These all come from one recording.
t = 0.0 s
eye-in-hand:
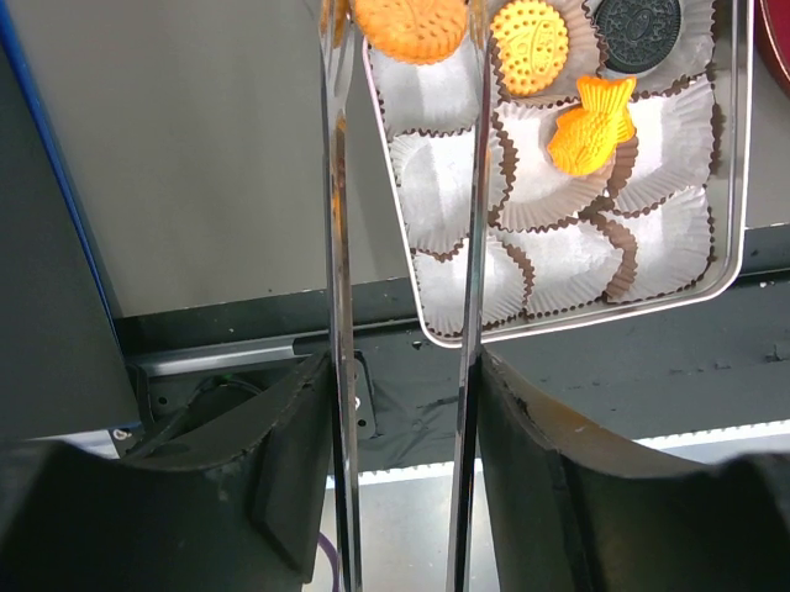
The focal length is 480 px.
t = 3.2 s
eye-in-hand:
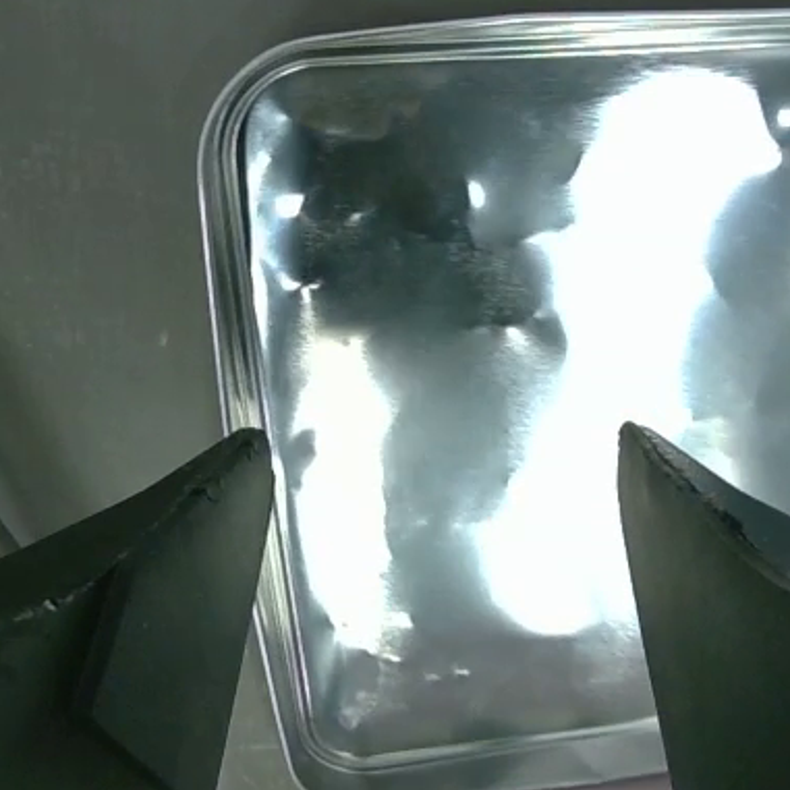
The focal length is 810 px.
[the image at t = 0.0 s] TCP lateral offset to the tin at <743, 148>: 174 mm right
